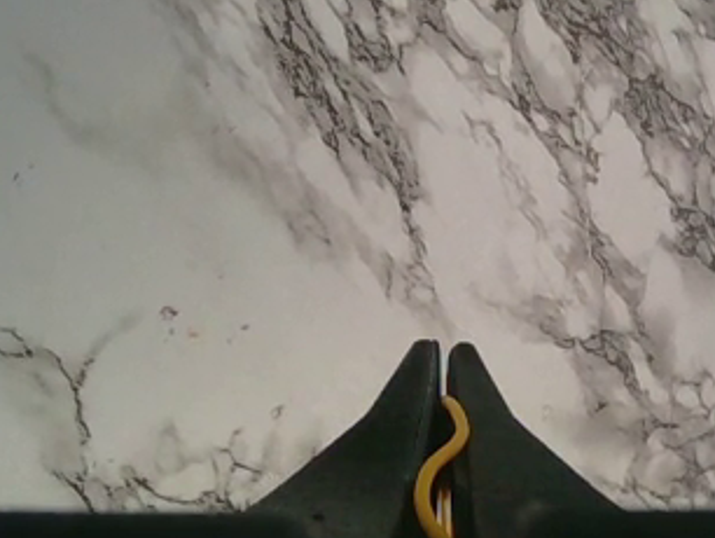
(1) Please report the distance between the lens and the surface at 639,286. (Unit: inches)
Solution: 13.1 in
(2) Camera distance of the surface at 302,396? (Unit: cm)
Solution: 22.9 cm
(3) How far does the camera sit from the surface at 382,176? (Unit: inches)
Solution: 9.6 in
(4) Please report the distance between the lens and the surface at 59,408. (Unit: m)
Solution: 0.188 m
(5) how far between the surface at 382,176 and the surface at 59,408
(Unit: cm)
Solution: 10.0 cm
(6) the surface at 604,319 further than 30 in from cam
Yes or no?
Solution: No
